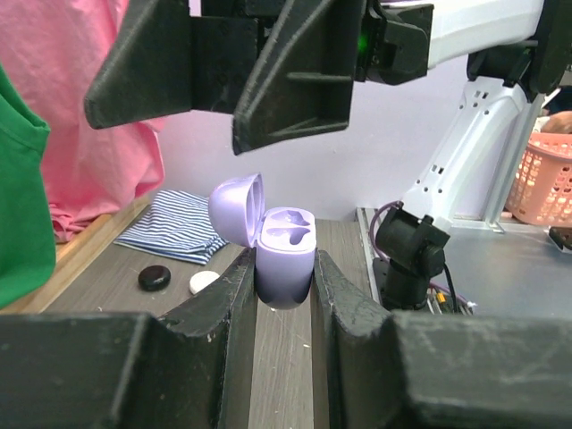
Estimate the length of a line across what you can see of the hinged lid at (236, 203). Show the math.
True size ≈ 2.4 cm
Opposite edges: (234, 179), (240, 244)
Size in the image = √((240 − 234)² + (244 − 179)²) = 65 px
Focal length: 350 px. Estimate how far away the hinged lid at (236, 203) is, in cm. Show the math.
Depth = focal length × true size / size in the image = 350 × 2.4 / 65 = 12.9 cm
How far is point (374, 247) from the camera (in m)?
0.663
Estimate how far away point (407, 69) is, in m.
0.278
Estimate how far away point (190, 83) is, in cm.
19.6
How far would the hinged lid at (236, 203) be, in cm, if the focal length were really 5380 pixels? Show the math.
Depth = focal length × true size / size in the image = 5380 × 2.4 / 65 = 198.6 cm
